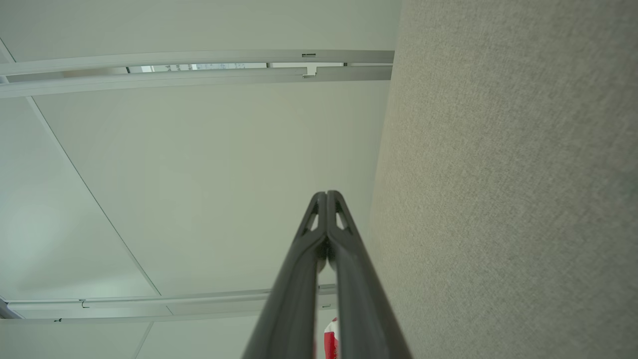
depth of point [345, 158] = 816 mm
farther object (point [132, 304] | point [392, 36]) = point [132, 304]
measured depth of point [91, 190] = 827 mm
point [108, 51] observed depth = 608 mm
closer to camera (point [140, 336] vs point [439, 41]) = point [439, 41]
